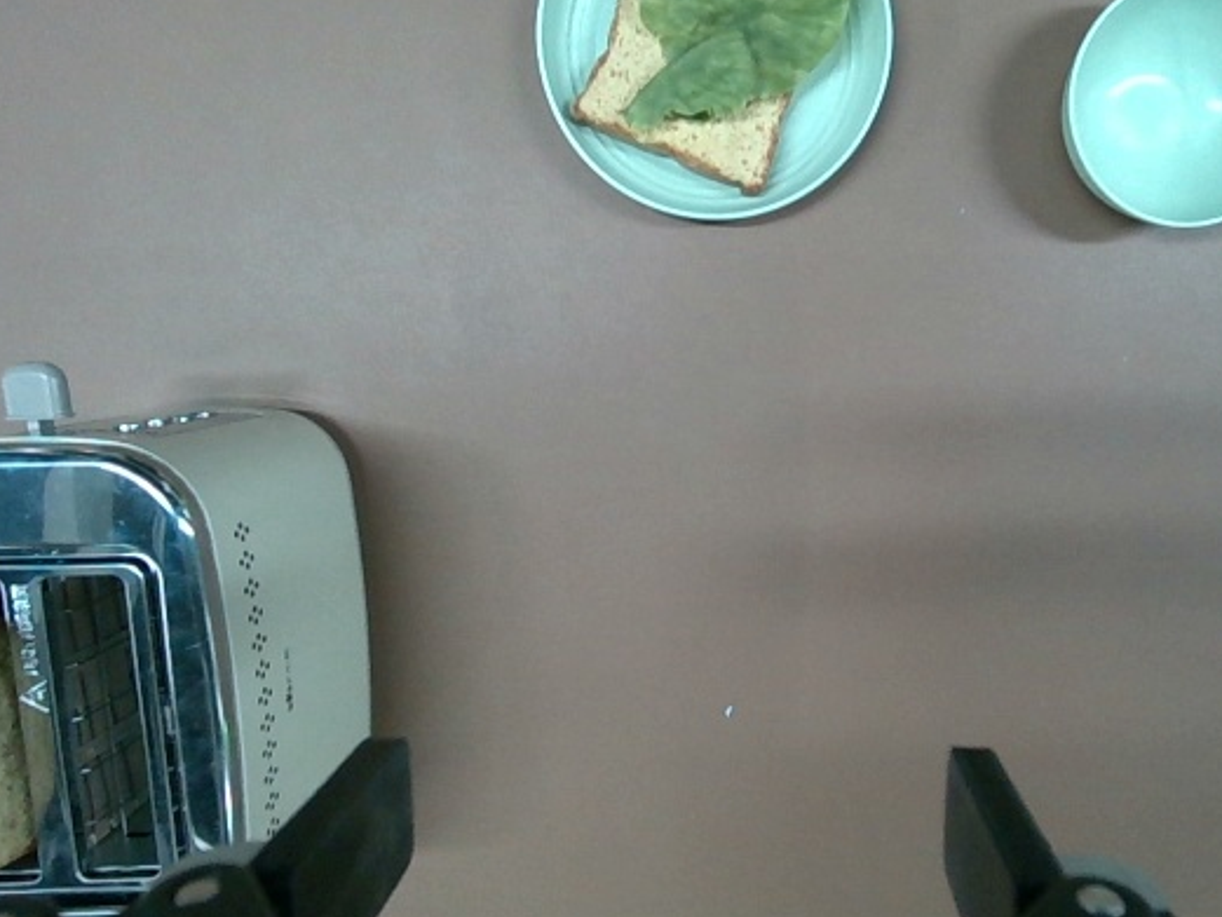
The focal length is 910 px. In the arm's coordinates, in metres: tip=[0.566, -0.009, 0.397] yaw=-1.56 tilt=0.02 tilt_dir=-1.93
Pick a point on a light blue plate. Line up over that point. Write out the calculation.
Light blue plate: at (836, 104)
Where the gripper would land: (707, 493)
Offset right in the image ≈ 0.078 m
Offset up in the image ≈ 0.225 m
Image right, in the arm's axes = (cos(yaw), sin(yaw)) = (cos(-1.56), sin(-1.56)) = (0.011, -1.000)
Image up, in the arm's axes = (-sin(yaw), cos(yaw)) = (1.000, 0.011)
Move = offset right × image right + offset up × image up = 0.078 × (0.011, -1.000) + 0.225 × (1.000, 0.011) = (0.226, -0.076) m
New position = tip + move = (0.566, -0.009) + (0.226, -0.076) = (0.792, -0.085) m
Length of the move = √(0.226² + (-0.076)²) = 0.238 m
Already lined up (within 0.02 m)? 0.238 ≥ 0.02, so no
